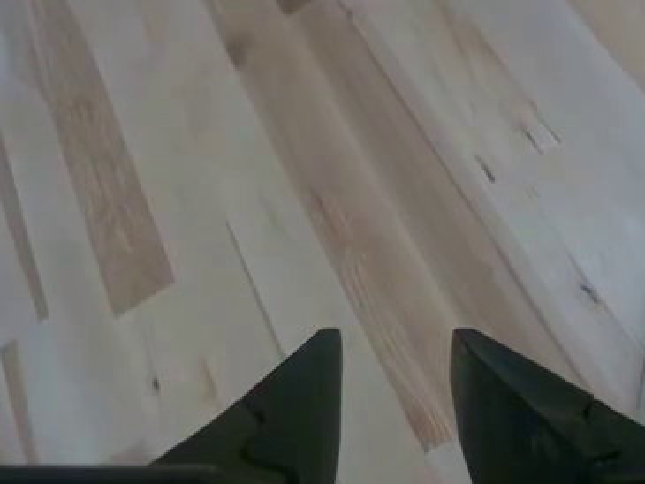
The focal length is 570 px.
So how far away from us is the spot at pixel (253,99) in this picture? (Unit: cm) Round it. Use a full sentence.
Judging by eye, the spot at pixel (253,99) is 35 centimetres from the camera.
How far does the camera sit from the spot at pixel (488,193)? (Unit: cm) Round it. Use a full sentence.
The distance between the camera and the spot at pixel (488,193) comes out to 29 centimetres.
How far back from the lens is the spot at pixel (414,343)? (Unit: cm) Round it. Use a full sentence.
Looking through the camera, the spot at pixel (414,343) is about 28 centimetres away.
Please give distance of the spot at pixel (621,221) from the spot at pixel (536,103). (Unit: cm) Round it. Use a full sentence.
The Euclidean distance from the spot at pixel (621,221) to the spot at pixel (536,103) measures 7 centimetres.
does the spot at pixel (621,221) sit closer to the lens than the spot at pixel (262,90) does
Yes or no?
yes
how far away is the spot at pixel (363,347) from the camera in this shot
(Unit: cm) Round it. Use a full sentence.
From where the picture was taken, the spot at pixel (363,347) is about 29 centimetres away.
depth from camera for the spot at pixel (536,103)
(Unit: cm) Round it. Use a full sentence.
The range from the camera to the spot at pixel (536,103) is 29 centimetres.
